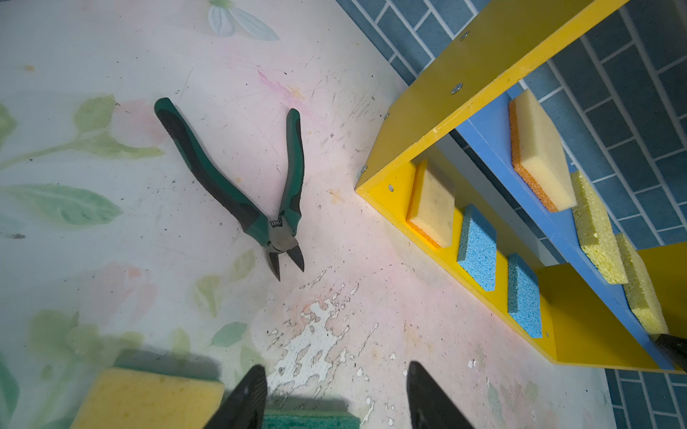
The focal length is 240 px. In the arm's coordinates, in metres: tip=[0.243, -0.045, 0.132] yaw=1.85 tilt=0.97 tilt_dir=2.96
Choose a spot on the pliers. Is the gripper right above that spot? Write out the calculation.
Pliers: pixel (273, 233)
Spot straight below the gripper: (244, 353)
Error right in the picture ≈ 0.009 m
Error up in the picture ≈ 0.093 m
Picture right, in the arm's axes = (cos(yaw), sin(yaw)) = (cos(1.85), sin(1.85)) = (-0.276, 0.961)
Picture up, in the arm's axes = (-sin(yaw), cos(yaw)) = (-0.961, -0.276)
Move = error right * picture right + error up * picture up = 0.009 * (-0.276, 0.961) + 0.093 * (-0.961, -0.276) = (-0.092, -0.017) m
Target = tip + move = (0.243, -0.045) + (-0.092, -0.017) = (0.151, -0.062) m
Distance to move = sqrt((-0.092)^2 + (-0.017)^2) = 0.094 m
Lined up (within 0.02 m)? 0.094 >= 0.02, so no
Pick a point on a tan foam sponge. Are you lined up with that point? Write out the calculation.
Tan foam sponge: pixel (540, 164)
Spot straight below the gripper: (244, 353)
Error right in the picture ≈ 0.191 m
Error up in the picture ≈ 0.142 m
Picture right, in the arm's axes = (cos(yaw), sin(yaw)) = (cos(1.85), sin(1.85)) = (-0.276, 0.961)
Picture up, in the arm's axes = (-sin(yaw), cos(yaw)) = (-0.961, -0.276)
Move = error right * picture right + error up * picture up = 0.191 * (-0.276, 0.961) + 0.142 * (-0.961, -0.276) = (-0.189, 0.144) m
Target = tip + move = (0.243, -0.045) + (-0.189, 0.144) = (0.054, 0.099) m
Distance to move = sqrt((-0.189)^2 + 0.144^2) = 0.238 m
Lined up (within 0.02 m)? 0.238 >= 0.02, so no
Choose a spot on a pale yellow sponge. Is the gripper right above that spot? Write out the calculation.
Pale yellow sponge: pixel (592, 222)
Spot straight below the gripper: (244, 353)
Error right in the picture ≈ 0.322 m
Error up in the picture ≈ 0.121 m
Picture right, in the arm's axes = (cos(yaw), sin(yaw)) = (cos(1.85), sin(1.85)) = (-0.276, 0.961)
Picture up, in the arm's axes = (-sin(yaw), cos(yaw)) = (-0.961, -0.276)
Move = error right * picture right + error up * picture up = 0.322 * (-0.276, 0.961) + 0.121 * (-0.961, -0.276) = (-0.205, 0.276) m
Target = tip + move = (0.243, -0.045) + (-0.205, 0.276) = (0.038, 0.231) m
Distance to move = sqrt((-0.205)^2 + 0.276^2) = 0.344 m
Lined up (within 0.02 m)? 0.344 >= 0.02, so no
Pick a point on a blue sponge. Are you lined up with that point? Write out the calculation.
Blue sponge: pixel (478, 233)
Spot straight below the gripper: (244, 353)
Error right in the picture ≈ 0.346 m
Error up in the picture ≈ 0.156 m
Picture right, in the arm's axes = (cos(yaw), sin(yaw)) = (cos(1.85), sin(1.85)) = (-0.276, 0.961)
Picture up, in the arm's axes = (-sin(yaw), cos(yaw)) = (-0.961, -0.276)
Move = error right * picture right + error up * picture up = 0.346 * (-0.276, 0.961) + 0.156 * (-0.961, -0.276) = (-0.245, 0.289) m
Target = tip + move = (0.243, -0.045) + (-0.245, 0.289) = (-0.002, 0.244) m
Distance to move = sqrt((-0.245)^2 + 0.289^2) = 0.379 m
Lined up (within 0.02 m)? 0.379 >= 0.02, so no
